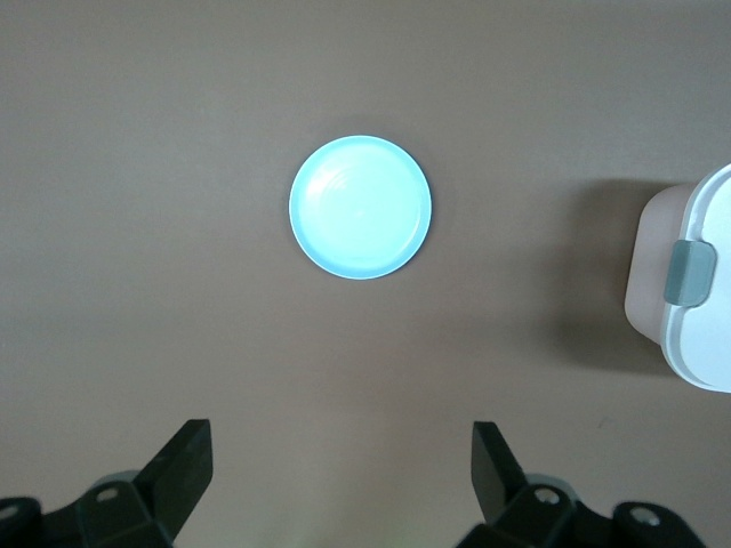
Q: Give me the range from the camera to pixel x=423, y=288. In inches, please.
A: 23.9 inches
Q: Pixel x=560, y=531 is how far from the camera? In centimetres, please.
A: 9.3 centimetres
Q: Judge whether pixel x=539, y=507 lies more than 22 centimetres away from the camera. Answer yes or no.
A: no
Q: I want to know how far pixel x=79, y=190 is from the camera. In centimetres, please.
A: 61.2 centimetres
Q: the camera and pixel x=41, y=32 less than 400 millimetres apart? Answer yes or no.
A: no
